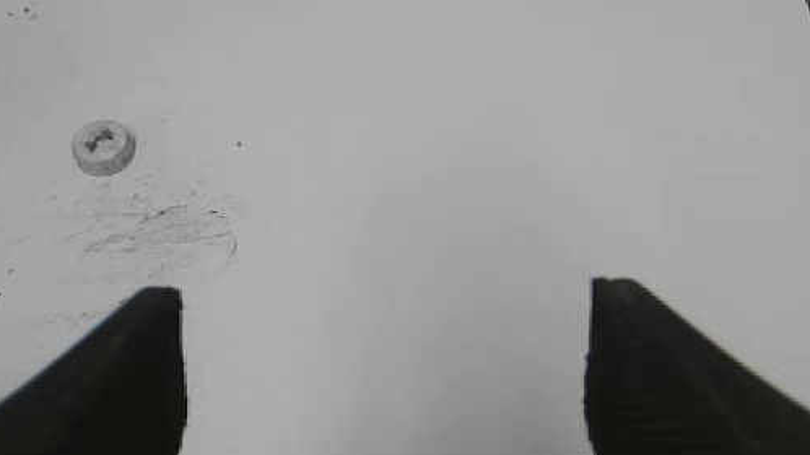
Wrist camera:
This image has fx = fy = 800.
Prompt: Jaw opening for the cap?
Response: about 3.2cm

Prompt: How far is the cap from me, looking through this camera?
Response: about 41.8cm

